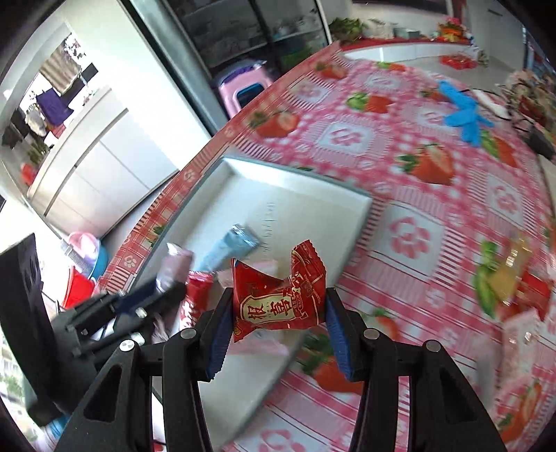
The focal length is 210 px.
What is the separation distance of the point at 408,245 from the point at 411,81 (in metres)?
0.416

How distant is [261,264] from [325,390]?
128 mm

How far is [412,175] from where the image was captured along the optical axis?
0.215 metres

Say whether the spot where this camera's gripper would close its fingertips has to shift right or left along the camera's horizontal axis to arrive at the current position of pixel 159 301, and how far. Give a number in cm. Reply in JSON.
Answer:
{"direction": "left", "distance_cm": 9.2}

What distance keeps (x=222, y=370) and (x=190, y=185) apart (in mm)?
242

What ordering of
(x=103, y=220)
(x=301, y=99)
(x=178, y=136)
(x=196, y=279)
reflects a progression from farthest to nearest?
(x=103, y=220), (x=178, y=136), (x=301, y=99), (x=196, y=279)

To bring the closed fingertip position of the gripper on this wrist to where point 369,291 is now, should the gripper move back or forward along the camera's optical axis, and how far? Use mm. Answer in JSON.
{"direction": "forward", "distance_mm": 49}

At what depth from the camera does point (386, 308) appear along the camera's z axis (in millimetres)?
166

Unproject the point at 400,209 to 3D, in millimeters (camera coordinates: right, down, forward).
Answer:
(129, -31, 202)

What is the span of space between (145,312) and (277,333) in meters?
0.101

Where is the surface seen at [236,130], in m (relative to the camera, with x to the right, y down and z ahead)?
(-0.068, -0.169, 0.304)

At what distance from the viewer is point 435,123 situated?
9.46 inches

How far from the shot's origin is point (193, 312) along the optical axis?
0.187 m

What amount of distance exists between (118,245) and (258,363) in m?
1.519

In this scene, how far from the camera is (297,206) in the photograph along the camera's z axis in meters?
0.237

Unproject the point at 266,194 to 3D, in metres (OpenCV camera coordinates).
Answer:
(-0.017, -0.054, 0.260)

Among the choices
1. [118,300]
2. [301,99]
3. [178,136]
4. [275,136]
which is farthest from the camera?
[178,136]

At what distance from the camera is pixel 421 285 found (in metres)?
0.163

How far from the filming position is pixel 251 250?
0.744 feet

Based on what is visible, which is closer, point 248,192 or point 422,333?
point 422,333

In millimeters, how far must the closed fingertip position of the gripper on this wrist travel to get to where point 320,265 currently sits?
34

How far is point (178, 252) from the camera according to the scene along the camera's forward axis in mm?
180

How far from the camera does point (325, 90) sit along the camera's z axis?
1.178 feet

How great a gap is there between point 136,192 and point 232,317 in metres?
1.513

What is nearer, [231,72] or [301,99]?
[301,99]

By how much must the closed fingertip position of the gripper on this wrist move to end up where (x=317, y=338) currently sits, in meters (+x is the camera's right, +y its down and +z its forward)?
(0.032, 0.052, 0.044)
